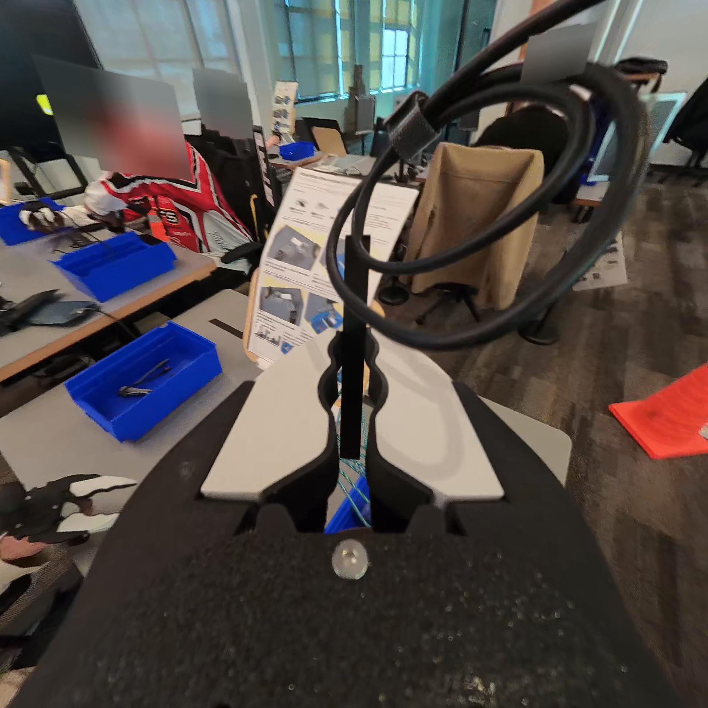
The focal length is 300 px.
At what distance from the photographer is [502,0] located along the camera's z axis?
3769 mm

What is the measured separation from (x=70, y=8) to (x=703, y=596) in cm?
574.2

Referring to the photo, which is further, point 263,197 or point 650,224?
point 650,224

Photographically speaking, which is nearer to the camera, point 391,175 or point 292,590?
point 292,590

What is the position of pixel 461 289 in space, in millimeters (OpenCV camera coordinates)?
(757, -453, 2093)

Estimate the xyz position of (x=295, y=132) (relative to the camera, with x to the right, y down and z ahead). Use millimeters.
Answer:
(-597, -2272, 3052)

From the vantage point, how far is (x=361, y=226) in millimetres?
110

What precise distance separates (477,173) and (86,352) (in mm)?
1719

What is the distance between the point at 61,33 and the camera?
269.7 cm

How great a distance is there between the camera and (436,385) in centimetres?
9.3

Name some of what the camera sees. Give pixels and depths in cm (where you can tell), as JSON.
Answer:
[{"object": "black strap", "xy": [412, 130], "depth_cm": 9.4}, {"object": "blue bin", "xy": [165, 406], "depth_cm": 73.3}, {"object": "coiled black cable", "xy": [332, 245]}]

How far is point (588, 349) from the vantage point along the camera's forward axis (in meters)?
1.901

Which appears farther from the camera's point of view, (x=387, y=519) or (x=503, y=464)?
(x=387, y=519)

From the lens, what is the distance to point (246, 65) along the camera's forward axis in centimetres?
495.9

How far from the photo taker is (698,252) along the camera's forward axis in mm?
2735

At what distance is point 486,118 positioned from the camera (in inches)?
138.43

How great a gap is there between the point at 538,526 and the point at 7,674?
89.1cm

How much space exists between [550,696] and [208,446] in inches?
2.87
